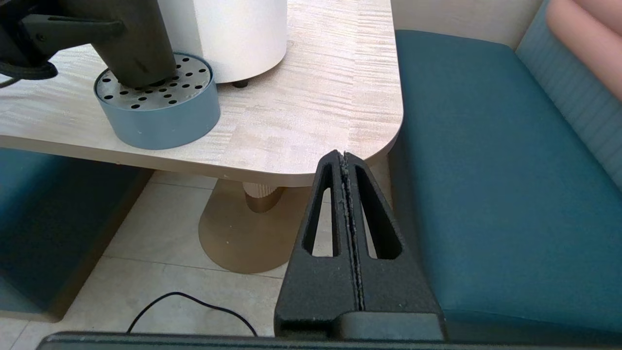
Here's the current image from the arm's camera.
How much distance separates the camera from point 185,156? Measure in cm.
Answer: 32.7cm
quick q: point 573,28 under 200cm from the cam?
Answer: Yes
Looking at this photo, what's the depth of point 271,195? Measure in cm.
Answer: 110.9cm
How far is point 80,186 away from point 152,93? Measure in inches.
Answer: 26.8in
